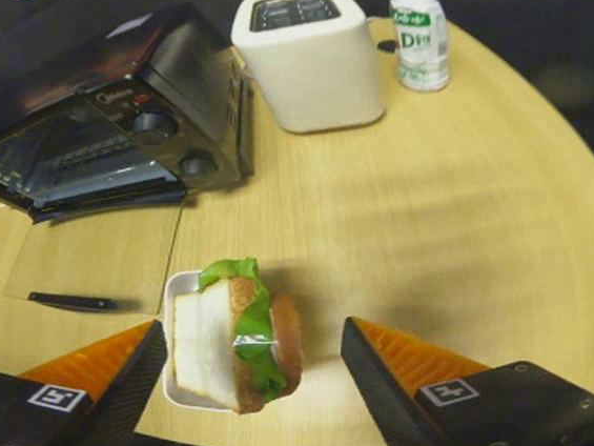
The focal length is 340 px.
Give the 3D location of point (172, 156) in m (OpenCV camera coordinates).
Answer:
(-0.116, -0.072, 0.303)

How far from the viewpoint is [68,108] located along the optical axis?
0.23 metres

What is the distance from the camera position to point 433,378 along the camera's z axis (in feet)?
0.31

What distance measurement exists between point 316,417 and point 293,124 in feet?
1.10

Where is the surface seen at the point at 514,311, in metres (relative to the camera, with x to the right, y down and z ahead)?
(0.189, 0.088, 0.243)

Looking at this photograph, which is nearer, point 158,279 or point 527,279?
point 527,279

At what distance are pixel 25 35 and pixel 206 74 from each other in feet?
2.09

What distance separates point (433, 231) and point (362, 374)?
0.21 metres

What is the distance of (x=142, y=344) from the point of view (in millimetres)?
122

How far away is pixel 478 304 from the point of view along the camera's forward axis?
0.843 ft

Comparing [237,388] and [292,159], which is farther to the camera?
[292,159]

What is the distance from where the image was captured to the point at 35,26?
473mm

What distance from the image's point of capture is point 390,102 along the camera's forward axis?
0.38 meters

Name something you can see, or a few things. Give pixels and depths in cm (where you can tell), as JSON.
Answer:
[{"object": "round wooden table", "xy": [464, 238], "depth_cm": 28.5}, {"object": "sandwich", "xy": [240, 333], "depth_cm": 16.8}, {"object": "white pop-up toaster", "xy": [312, 57], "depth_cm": 28.0}, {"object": "toaster oven", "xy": [102, 117]}, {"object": "small white plate", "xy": [173, 288]}, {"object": "small white bottle", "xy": [418, 33], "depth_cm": 30.3}]

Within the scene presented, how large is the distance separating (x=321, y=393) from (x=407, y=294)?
0.12 m

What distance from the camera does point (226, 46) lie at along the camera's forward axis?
39.7 cm

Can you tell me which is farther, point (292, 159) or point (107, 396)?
point (292, 159)

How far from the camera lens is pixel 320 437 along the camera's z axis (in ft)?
0.79
